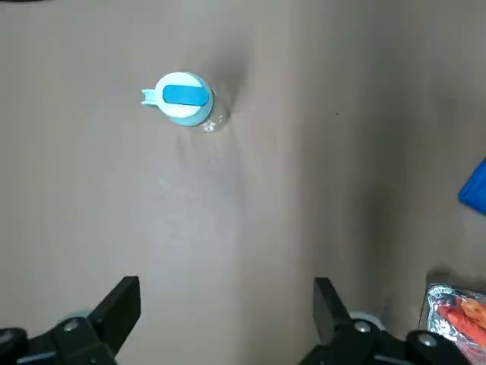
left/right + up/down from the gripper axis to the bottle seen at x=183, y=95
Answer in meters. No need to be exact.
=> 0.07 to the left, 0.13 up
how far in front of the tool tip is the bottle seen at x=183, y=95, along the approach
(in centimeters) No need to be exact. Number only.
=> 21
